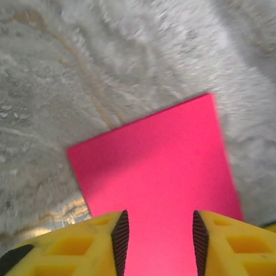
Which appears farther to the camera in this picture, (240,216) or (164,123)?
(240,216)

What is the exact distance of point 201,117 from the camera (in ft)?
0.472

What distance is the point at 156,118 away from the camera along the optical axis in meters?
0.126

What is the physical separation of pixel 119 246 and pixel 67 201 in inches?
1.35

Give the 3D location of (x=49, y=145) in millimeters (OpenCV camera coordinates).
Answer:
(-37, 3, 100)

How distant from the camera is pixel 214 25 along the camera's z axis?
0.139m

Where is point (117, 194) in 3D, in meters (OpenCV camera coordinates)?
(-0.010, 0.030, 0.119)

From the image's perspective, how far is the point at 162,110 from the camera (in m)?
0.127

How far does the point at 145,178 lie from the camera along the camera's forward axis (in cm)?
12.7

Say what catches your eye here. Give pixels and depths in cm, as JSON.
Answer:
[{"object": "pink sheet", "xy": [154, 166], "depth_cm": 12.9}]

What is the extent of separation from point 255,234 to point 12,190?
0.091m

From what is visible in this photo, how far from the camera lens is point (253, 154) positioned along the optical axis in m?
0.180

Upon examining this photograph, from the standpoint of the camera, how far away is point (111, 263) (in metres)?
0.074

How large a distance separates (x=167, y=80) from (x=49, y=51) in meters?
0.061

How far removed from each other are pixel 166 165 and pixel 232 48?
0.093m

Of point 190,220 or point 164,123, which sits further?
point 190,220

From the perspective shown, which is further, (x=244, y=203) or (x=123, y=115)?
(x=244, y=203)

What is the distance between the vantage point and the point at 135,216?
12.7cm
